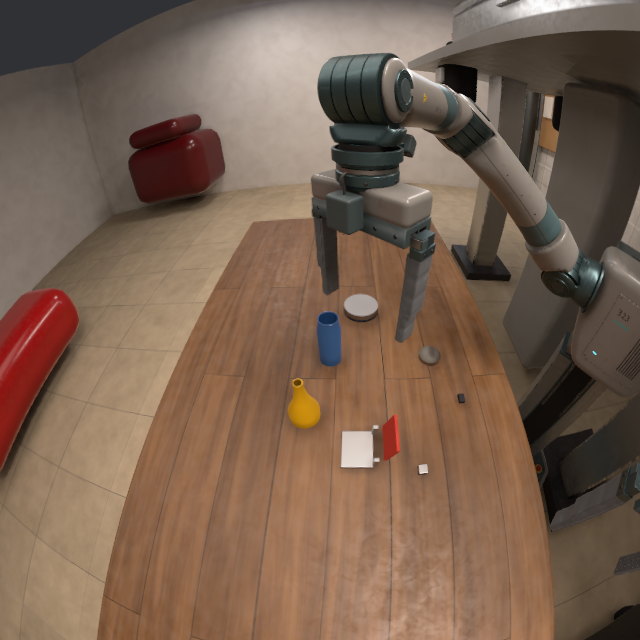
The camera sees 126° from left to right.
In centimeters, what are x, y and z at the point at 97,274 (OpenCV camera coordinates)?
(-318.2, -65.1, 328.4)

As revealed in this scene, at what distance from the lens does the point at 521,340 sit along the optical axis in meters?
1.665

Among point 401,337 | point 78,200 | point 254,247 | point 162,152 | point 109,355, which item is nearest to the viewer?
point 401,337

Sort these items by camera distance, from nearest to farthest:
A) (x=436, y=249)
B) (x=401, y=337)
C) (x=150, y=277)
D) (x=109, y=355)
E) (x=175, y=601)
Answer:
(x=401, y=337) < (x=175, y=601) < (x=436, y=249) < (x=109, y=355) < (x=150, y=277)

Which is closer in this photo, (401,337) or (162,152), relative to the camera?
(401,337)

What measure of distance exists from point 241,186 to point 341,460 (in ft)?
18.148

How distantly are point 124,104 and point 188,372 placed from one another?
6272mm

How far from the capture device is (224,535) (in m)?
0.517

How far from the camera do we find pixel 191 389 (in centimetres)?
83.1

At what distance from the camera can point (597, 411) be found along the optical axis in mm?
1365

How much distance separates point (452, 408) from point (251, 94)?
5.365 meters

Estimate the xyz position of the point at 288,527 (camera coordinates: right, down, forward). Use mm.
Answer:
(-71, 465, 535)

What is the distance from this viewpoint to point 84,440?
1511mm

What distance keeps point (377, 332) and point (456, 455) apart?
18.66 inches

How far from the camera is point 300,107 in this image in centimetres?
400.3

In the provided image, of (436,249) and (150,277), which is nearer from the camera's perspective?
(436,249)

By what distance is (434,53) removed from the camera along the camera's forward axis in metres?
1.297

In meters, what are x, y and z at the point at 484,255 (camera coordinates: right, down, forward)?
(1.619, -0.635, 2.505)

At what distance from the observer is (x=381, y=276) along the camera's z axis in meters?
1.189

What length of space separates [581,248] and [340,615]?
173.0 cm

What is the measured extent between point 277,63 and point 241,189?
2513 mm

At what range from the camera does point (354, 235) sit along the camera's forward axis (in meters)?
1.473
